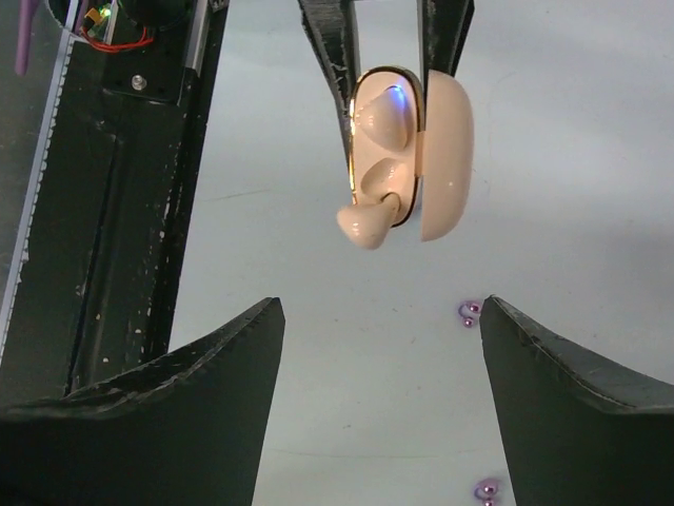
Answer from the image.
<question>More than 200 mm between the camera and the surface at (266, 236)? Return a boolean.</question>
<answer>True</answer>
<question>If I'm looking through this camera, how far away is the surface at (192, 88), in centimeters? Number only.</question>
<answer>48.6</answer>
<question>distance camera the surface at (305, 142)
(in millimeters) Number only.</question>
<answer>488</answer>
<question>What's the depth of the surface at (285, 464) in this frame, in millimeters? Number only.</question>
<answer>455</answer>
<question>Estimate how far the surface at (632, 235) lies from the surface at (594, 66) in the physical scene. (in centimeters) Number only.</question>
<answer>21.1</answer>
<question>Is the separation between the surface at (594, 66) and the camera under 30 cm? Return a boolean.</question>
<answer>False</answer>
